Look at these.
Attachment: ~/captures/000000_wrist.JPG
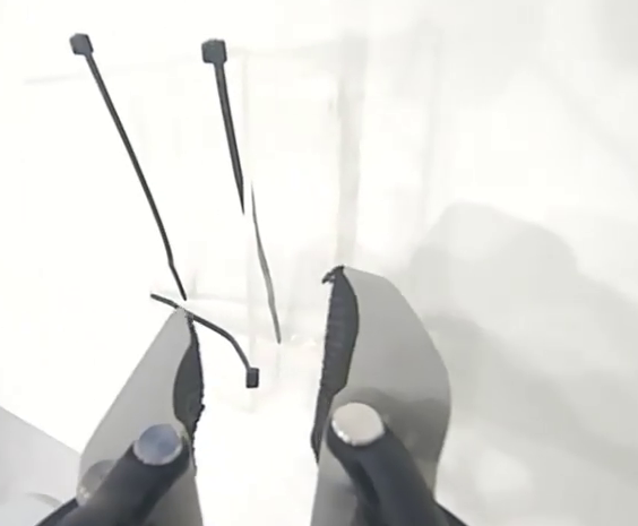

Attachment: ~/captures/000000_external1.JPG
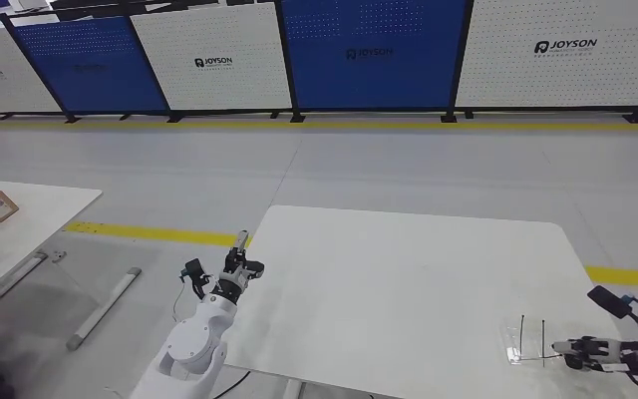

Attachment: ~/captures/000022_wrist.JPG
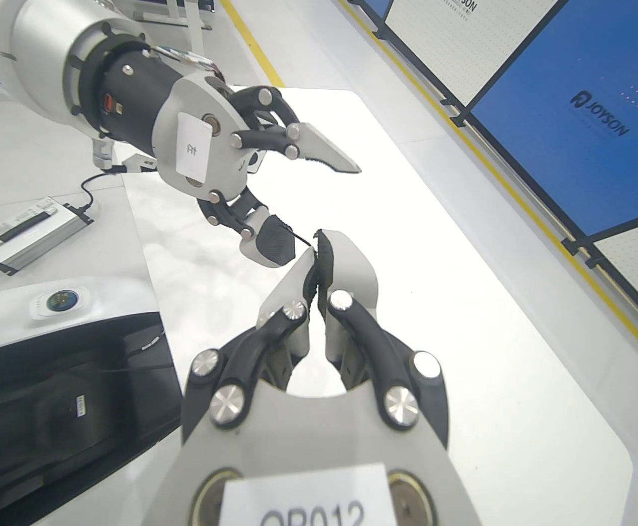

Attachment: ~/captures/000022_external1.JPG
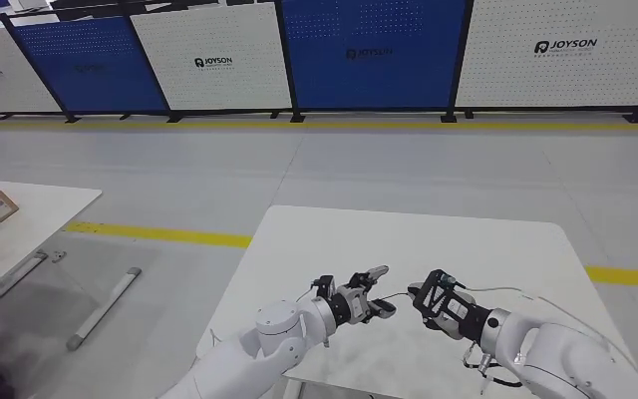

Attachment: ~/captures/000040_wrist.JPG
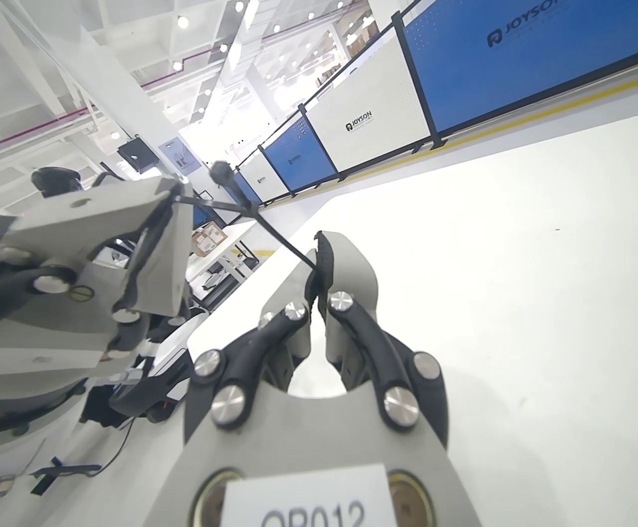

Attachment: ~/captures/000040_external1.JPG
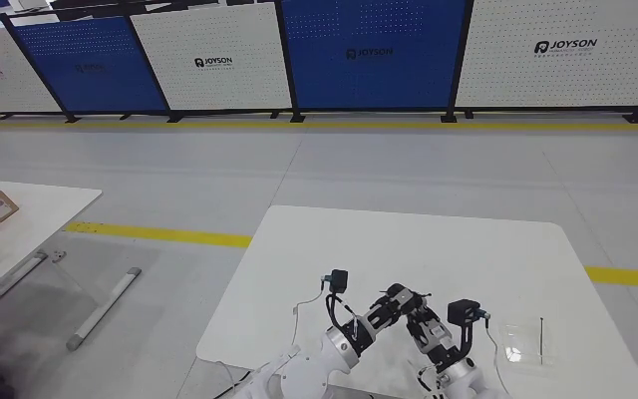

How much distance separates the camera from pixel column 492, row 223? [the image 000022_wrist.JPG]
55.2 inches.

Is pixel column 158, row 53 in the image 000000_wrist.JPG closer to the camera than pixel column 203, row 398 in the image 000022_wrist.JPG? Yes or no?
No.

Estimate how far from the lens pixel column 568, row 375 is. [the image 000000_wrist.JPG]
5.2 inches.

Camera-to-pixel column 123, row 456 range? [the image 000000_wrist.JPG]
3.2 inches.

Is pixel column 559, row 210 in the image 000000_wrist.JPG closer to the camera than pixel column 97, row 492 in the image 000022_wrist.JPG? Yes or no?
Yes.

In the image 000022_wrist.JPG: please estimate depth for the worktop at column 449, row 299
15.8 inches.

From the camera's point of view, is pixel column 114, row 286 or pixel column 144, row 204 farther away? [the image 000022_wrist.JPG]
Pixel column 114, row 286.

